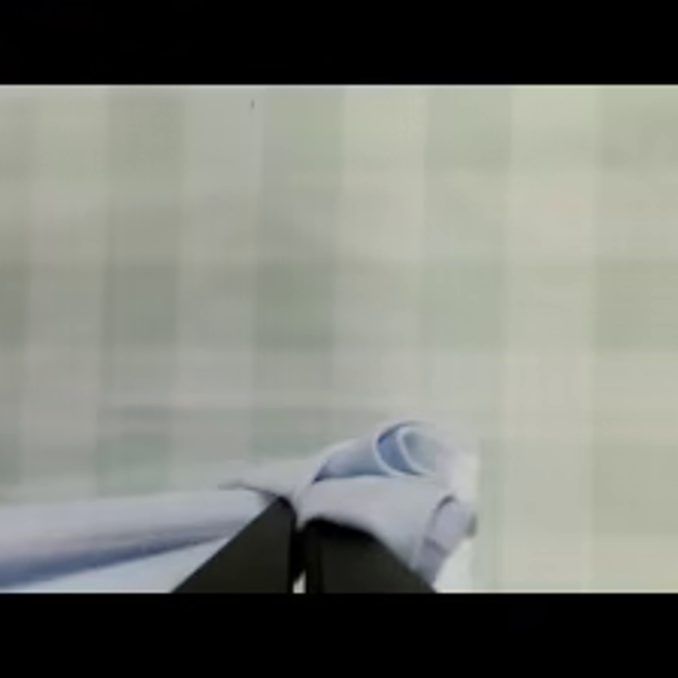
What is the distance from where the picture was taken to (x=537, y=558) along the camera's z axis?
31.1cm

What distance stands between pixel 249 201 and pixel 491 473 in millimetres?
170

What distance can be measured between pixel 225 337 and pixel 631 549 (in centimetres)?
20.6

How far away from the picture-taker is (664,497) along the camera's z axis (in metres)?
0.305

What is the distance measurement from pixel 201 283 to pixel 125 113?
0.091m

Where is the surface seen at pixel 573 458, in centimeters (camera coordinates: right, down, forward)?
(12.5, 3.6, 31.1)

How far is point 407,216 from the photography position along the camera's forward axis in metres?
0.321

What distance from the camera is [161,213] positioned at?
0.337m

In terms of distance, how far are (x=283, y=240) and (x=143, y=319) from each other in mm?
78

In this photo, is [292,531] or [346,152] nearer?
[292,531]

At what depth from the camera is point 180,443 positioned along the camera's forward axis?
0.336 metres

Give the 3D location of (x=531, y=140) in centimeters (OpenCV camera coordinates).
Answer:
(10.7, -10.7, 31.4)

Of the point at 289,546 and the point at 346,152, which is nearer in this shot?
the point at 289,546

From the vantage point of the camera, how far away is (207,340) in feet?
1.099

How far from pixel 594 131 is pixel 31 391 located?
0.290 metres

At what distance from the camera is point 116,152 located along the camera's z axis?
33.9 cm

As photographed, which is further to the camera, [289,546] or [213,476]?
[213,476]

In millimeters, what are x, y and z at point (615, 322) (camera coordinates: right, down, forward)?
(143, -25, 310)

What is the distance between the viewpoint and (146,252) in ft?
1.110

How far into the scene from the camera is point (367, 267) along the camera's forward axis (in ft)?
1.066

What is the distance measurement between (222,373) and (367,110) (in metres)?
0.141
